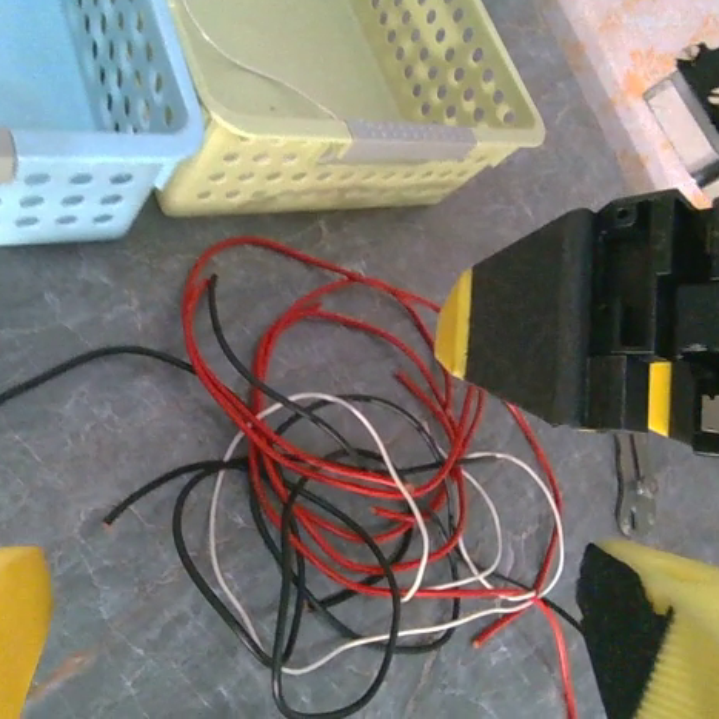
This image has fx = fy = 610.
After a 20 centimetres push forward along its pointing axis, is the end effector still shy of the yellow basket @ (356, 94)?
Yes.
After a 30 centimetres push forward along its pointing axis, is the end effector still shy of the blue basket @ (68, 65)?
No.
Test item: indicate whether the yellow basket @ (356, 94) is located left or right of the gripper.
In the photo, the yellow basket @ (356, 94) is found to the right of the gripper.
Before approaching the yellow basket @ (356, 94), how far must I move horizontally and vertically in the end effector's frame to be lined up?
To center the yellow basket @ (356, 94) on the tool axis, the gripper moves 2.9 centimetres to the right and 5.1 centimetres up.
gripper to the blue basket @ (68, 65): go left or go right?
For alignment with the blue basket @ (68, 65), the direction of travel is left.
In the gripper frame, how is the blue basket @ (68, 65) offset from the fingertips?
The fingertips will meet the blue basket @ (68, 65) after a gripper-frame move of 11.9 centimetres to the left, 7.0 centimetres up and 25.3 centimetres forward.
